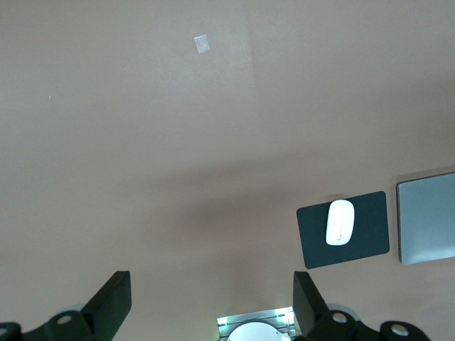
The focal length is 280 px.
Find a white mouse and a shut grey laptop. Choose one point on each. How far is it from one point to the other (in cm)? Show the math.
White mouse: pixel (341, 223), depth ≈ 61.8 cm
Shut grey laptop: pixel (426, 216), depth ≈ 63.0 cm
Difference across the image ≈ 20.4 cm
Depth difference = 63.0 - 61.8 = 1.2 cm
Distance = √(difference across the image² + depth difference²) = √(20.4² + 1.2²) = 20.4 cm
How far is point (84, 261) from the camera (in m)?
0.652
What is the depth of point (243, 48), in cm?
54.1
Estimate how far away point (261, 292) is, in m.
0.683
